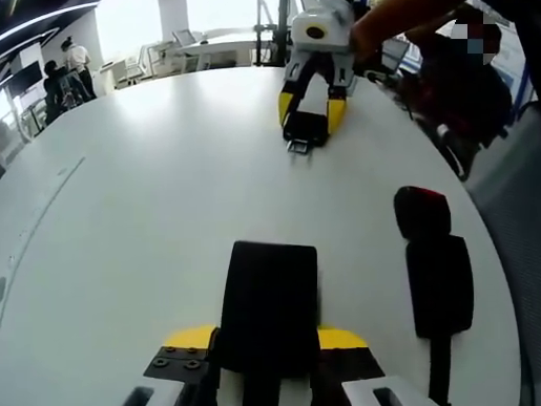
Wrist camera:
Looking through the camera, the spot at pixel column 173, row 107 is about 35.6 centimetres away.
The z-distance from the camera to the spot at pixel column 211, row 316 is 12.5 centimetres.
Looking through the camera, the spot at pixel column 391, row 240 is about 16.5 centimetres away.
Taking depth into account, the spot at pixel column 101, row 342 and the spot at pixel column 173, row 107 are 38.1 centimetres apart.
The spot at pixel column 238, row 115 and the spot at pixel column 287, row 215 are 19.9 centimetres apart.
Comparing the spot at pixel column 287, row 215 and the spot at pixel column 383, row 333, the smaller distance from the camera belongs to the spot at pixel column 383, row 333.
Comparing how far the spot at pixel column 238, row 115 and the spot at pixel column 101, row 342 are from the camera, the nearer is the spot at pixel column 101, row 342.
